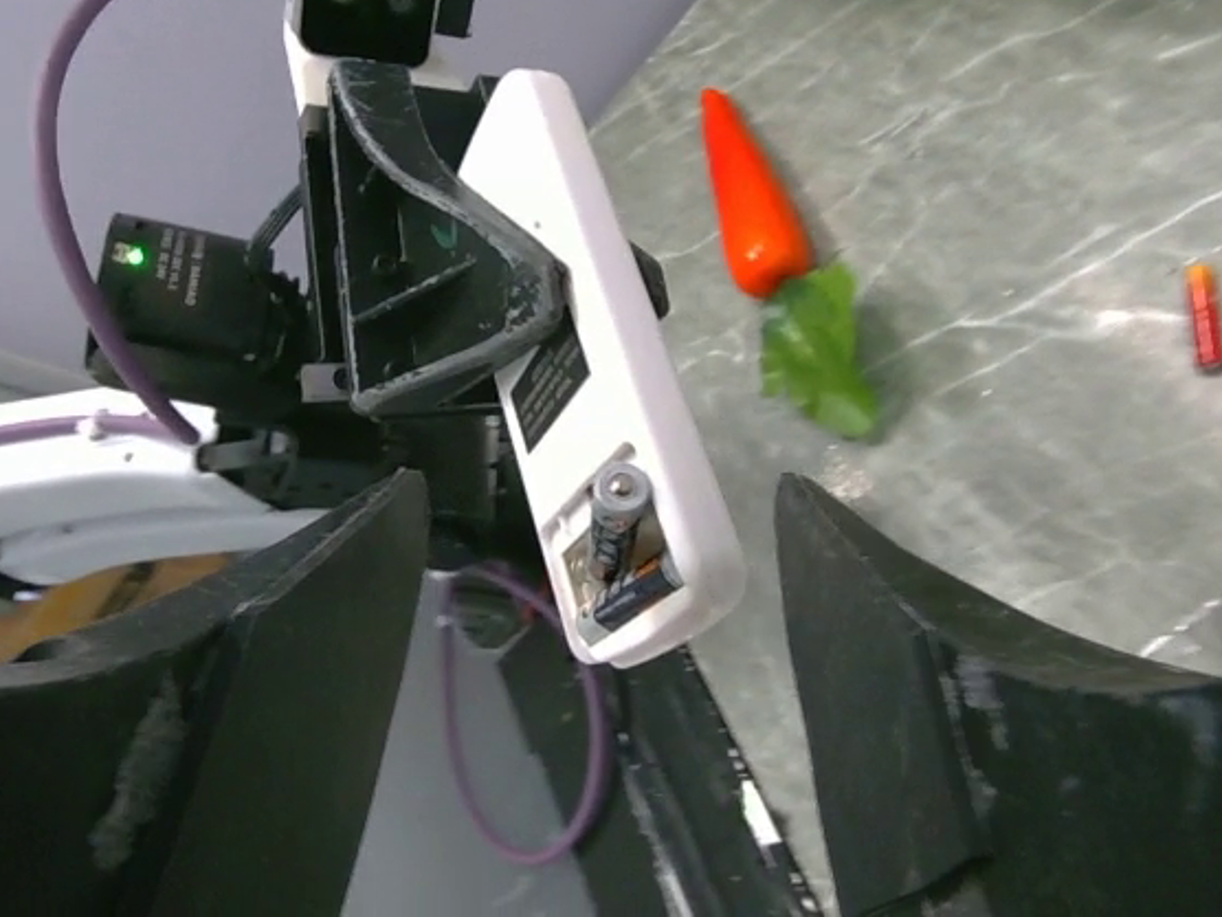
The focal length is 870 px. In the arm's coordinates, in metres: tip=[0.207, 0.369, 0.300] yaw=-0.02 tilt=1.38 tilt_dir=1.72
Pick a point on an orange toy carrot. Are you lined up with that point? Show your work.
Orange toy carrot: pixel (761, 234)
Spot straight below the gripper: (626, 501)
Error right in the image: about -0.111 m, after correcting for the viewing angle (in raw pixels, the point is right of the landing spot)
Error up in the image: about 0.230 m
Image right, in the arm's axes = (cos(yaw), sin(yaw)) = (cos(-0.02), sin(-0.02)) = (1.000, -0.020)
Image up, in the arm's axes = (-sin(yaw), cos(yaw)) = (0.020, 1.000)
Move = error right * image right + error up * image up = -0.111 * (1.000, -0.020) + 0.230 * (0.020, 1.000) = (-0.106, 0.232) m
Goal = tip + move = (0.207, 0.369) + (-0.106, 0.232) = (0.101, 0.601) m
Length of the move = sqrt((-0.106)^2 + 0.232^2) = 0.255 m
Lined up (within 0.02 m)? 0.255 >= 0.02, so no
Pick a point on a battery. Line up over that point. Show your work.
Battery: pixel (620, 487)
Spot straight below the gripper: (626, 501)
Error right in the image: about -0.002 m
Error up in the image: about 0.004 m
Image right, in the arm's axes = (cos(yaw), sin(yaw)) = (cos(-0.02), sin(-0.02)) = (1.000, -0.020)
Image up, in the arm's axes = (-sin(yaw), cos(yaw)) = (0.020, 1.000)
Move = error right * image right + error up * image up = -0.002 * (1.000, -0.020) + 0.004 * (0.020, 1.000) = (-0.002, 0.004) m
Goal = tip + move = (0.207, 0.369) + (-0.002, 0.004) = (0.205, 0.373) m
Length of the move = sqrt((-0.002)^2 + 0.004^2) = 0.004 m
Lined up before the move (within 0.02 m)? 0.004 < 0.02, so yes
